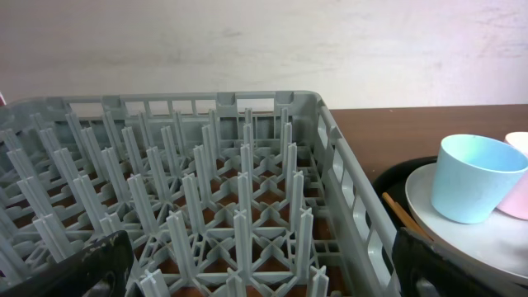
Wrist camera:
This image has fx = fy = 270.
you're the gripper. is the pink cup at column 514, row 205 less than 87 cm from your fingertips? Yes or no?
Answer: yes
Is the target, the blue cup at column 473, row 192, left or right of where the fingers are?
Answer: right
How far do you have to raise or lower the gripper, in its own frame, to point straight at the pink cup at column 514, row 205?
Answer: 12.5 cm down
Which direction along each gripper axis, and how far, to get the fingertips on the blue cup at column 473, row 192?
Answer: 22.6 cm right, then 9.6 cm down, then 16.6 cm forward
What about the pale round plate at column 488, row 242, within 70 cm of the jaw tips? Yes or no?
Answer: yes
